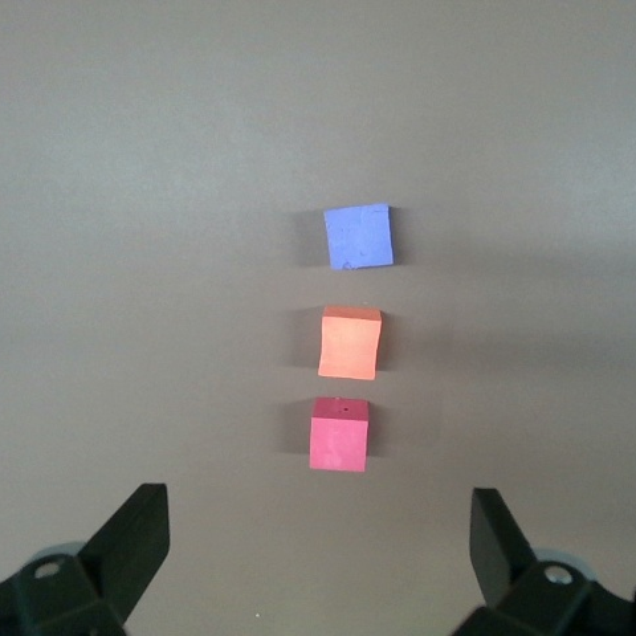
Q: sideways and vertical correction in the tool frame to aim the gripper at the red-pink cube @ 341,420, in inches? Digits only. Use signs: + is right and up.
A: -0.1, -2.9
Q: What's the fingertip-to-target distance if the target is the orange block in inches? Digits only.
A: 14.2
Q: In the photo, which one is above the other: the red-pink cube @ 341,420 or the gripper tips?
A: the red-pink cube @ 341,420
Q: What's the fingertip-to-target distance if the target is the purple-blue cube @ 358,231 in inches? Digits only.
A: 14.5
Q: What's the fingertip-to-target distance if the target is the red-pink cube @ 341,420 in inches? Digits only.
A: 14.9
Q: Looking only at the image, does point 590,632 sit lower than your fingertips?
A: yes
